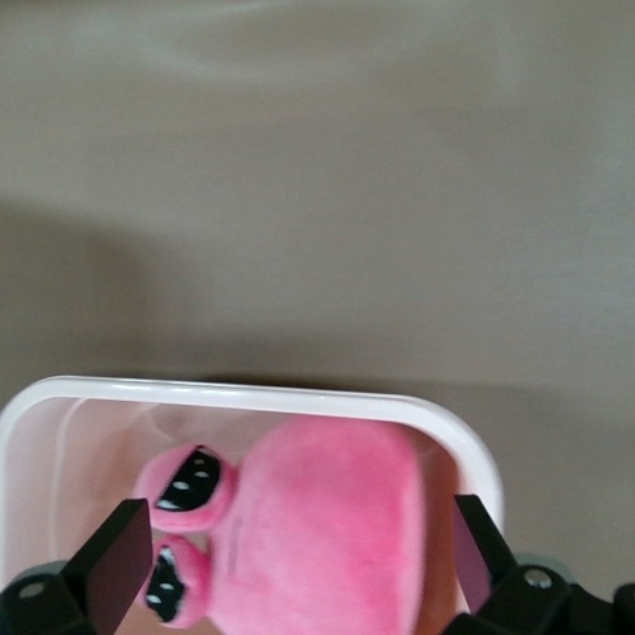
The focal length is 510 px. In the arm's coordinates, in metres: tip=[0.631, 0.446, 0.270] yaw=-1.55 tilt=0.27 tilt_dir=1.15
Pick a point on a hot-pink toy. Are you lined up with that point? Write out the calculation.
Hot-pink toy: at (316, 552)
Spot straight below the gripper: (399, 390)
Error right in the image ≈ -0.034 m
Error up in the image ≈ -0.077 m
Image right, in the arm's axes = (cos(yaw), sin(yaw)) = (cos(-1.55), sin(-1.55)) = (0.021, -1.000)
Image up, in the arm's axes = (-sin(yaw), cos(yaw)) = (1.000, 0.021)
Move = error right × image right + error up × image up = -0.034 × (0.021, -1.000) + (-0.077) × (1.000, 0.021) = (-0.078, 0.032) m
Target = tip + move = (0.631, 0.446) + (-0.078, 0.032) = (0.553, 0.478) m
Length of the move = √((-0.078)² + 0.032²) = 0.084 m
Lined up (within 0.02 m)? 0.084 ≥ 0.02, so no
